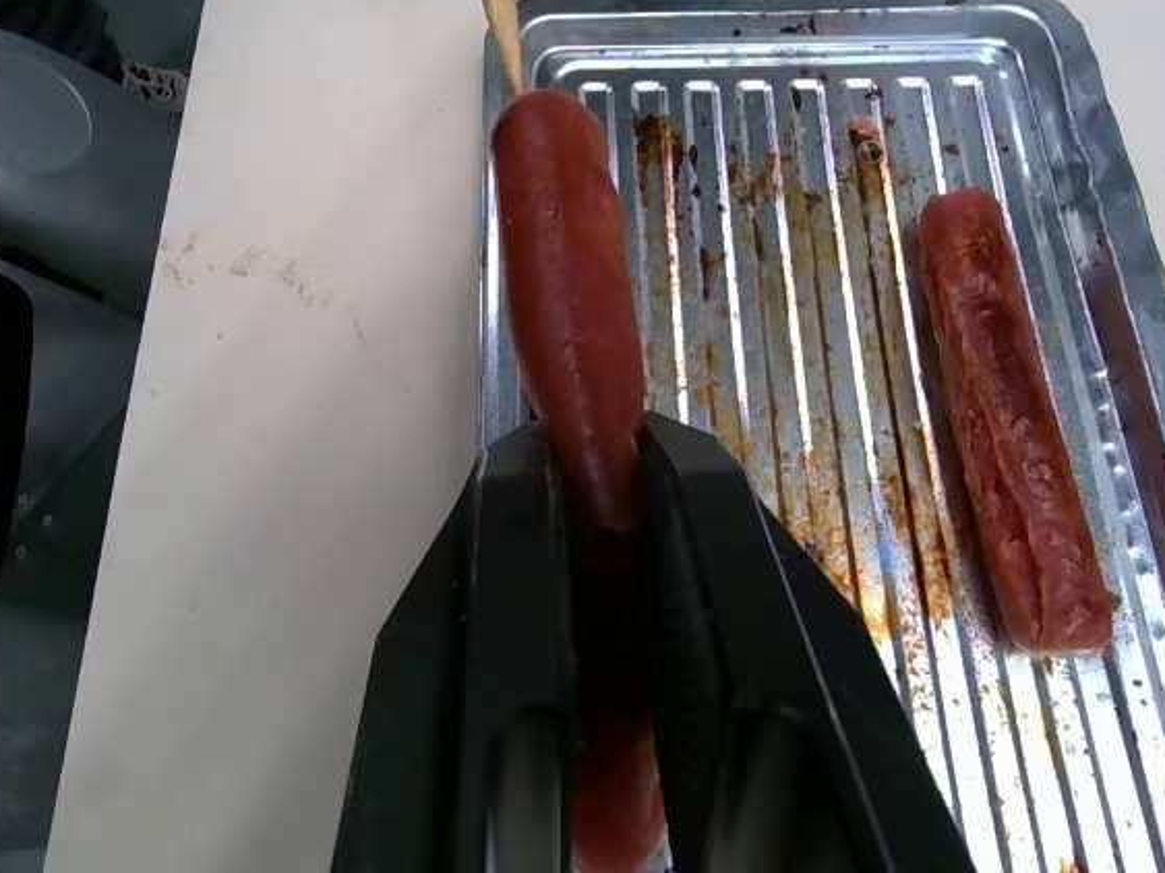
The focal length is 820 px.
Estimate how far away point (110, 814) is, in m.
0.147
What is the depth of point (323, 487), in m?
0.172
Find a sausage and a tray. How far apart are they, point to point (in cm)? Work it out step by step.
Sausage: at (1054, 603), depth ≈ 14.7 cm
Tray: at (787, 344), depth ≈ 18.0 cm
Offset across the image ≈ 6.3 cm
Depth offset = 18.0 − 14.7 = 3.3 cm
Distance = √(offset across the image² + depth offset²) = √(6.3² + 3.3²) = 7.1 cm
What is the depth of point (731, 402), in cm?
17.6
